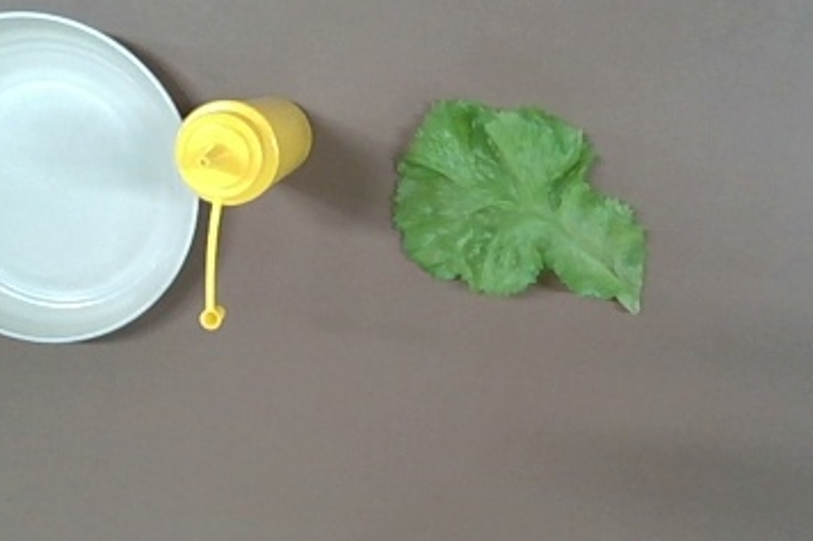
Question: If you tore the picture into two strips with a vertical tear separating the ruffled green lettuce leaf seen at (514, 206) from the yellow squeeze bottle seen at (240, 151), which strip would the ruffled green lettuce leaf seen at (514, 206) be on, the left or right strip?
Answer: right

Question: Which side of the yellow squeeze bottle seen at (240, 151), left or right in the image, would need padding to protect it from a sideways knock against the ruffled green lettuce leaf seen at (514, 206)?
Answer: right

